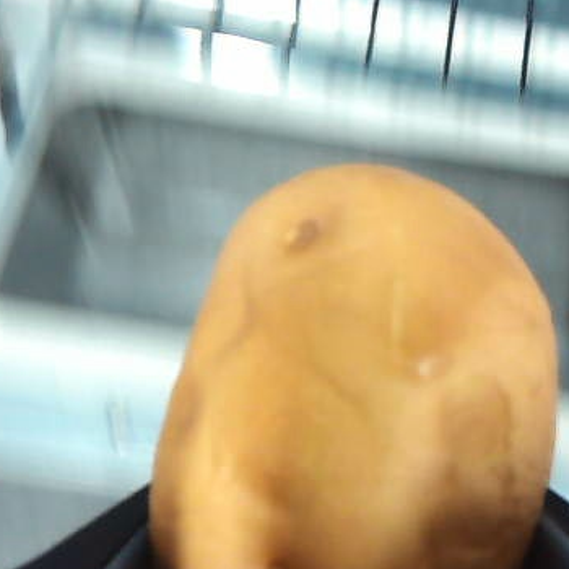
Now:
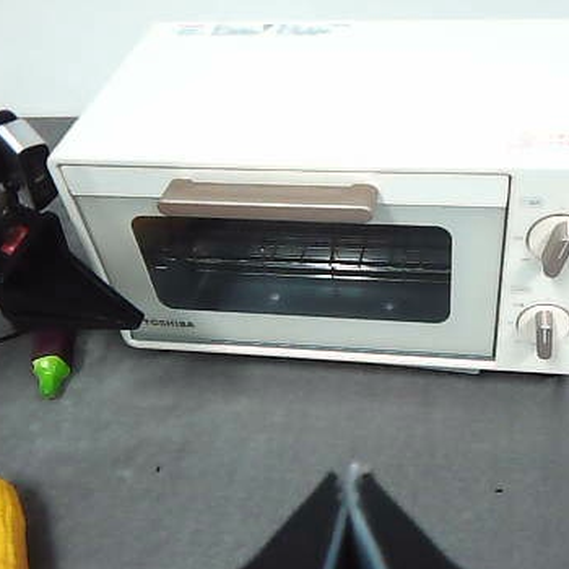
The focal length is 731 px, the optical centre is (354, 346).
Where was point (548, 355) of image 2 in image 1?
out of view
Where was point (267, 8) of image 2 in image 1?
out of view
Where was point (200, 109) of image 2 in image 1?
out of view
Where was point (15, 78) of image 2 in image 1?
out of view
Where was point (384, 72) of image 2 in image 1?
out of view
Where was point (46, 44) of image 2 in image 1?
out of view
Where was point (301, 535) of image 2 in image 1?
on the gripper
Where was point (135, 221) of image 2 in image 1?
out of view
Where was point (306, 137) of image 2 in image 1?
out of view
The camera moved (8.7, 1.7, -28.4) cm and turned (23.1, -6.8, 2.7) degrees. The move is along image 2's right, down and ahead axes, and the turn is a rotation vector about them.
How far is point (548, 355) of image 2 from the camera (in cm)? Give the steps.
Same point in image 1: out of view, so can't triangulate
Estimated depth ≈ 51.1 cm
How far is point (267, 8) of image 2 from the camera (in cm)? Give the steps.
Same point in image 1: out of view, so can't triangulate
Estimated depth ≈ 80.4 cm
